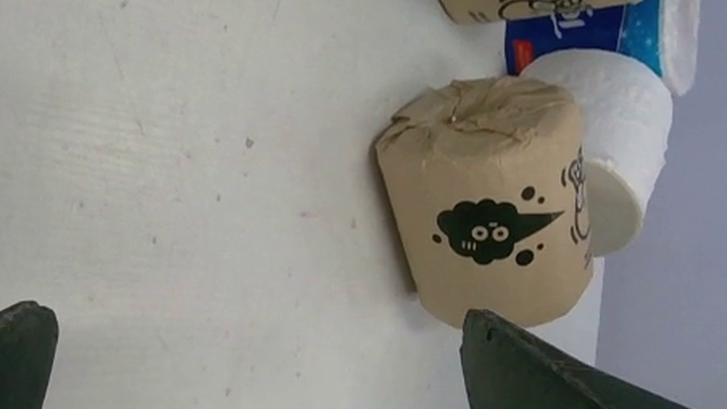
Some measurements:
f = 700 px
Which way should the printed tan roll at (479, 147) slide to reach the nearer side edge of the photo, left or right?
right
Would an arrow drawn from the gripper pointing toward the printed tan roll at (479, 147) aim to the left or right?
right
